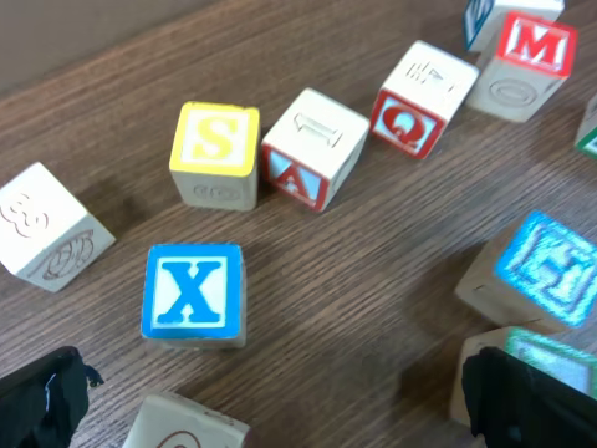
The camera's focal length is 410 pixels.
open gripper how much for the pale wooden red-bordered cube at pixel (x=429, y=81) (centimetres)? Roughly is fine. around 3 cm
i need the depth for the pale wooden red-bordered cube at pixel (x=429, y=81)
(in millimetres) around 158 mm
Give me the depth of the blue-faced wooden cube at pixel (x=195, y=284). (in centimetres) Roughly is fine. around 13 cm
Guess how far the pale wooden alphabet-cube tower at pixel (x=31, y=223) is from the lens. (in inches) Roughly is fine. around 5 in
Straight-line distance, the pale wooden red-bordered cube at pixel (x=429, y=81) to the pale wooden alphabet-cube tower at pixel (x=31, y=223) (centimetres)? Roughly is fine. around 15 cm
